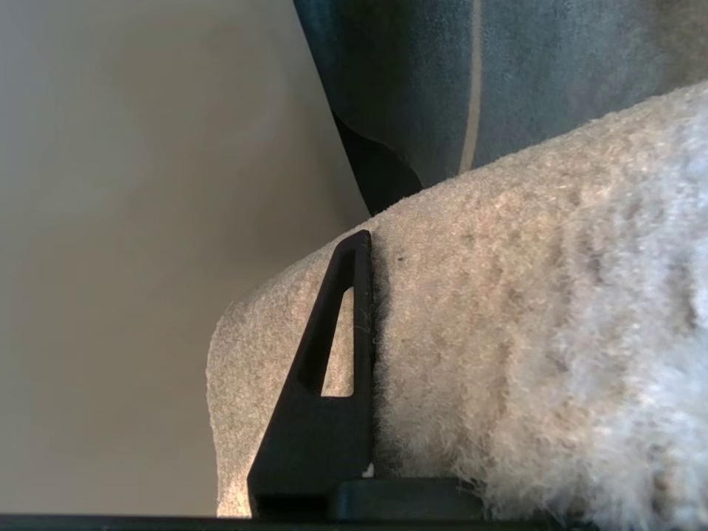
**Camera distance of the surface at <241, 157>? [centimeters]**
25.6

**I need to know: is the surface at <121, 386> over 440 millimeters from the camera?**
nope

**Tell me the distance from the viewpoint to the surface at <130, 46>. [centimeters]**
19.5

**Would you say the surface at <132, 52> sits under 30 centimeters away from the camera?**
yep

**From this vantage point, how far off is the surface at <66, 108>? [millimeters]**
190

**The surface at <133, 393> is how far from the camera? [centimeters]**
28.1

